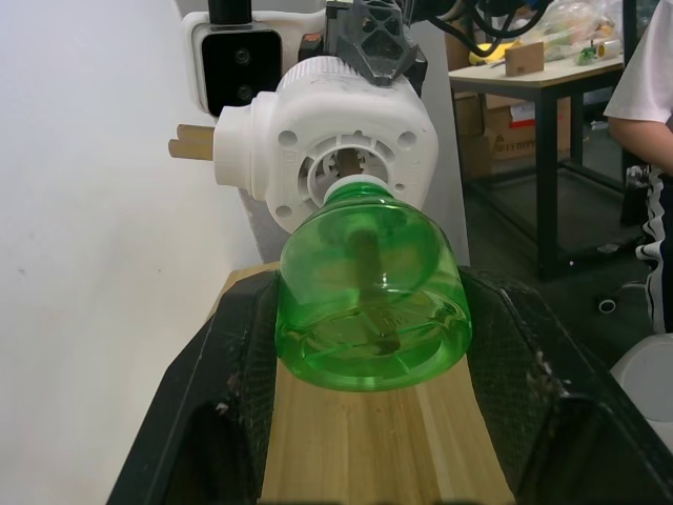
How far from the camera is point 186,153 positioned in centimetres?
14.2

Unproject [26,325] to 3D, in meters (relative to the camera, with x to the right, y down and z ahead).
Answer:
(-0.199, 0.050, 0.266)

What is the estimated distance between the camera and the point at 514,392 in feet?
0.223

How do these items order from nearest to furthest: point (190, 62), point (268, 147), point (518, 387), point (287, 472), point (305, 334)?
point (518, 387), point (305, 334), point (268, 147), point (190, 62), point (287, 472)

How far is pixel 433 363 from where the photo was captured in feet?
0.305

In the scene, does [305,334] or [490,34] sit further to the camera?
[490,34]

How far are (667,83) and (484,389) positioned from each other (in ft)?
3.449

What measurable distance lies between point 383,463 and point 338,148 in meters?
0.237

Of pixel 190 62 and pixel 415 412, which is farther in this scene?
pixel 415 412

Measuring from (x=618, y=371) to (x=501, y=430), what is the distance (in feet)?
1.093

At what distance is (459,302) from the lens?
84 millimetres

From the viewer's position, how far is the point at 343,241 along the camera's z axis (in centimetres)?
9.3

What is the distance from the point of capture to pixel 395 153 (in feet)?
0.416

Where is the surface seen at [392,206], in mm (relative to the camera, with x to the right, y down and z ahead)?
(14, -10, 98)

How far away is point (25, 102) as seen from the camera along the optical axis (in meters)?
0.304

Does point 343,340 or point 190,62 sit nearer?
point 343,340

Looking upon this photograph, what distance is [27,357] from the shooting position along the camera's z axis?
0.262m

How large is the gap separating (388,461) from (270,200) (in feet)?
0.739

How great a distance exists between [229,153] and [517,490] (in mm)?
111

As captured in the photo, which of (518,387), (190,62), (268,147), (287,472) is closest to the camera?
(518,387)

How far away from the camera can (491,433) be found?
0.262ft

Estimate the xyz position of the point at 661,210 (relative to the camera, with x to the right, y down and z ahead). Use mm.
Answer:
(710, -80, 885)

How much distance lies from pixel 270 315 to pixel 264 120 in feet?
0.212
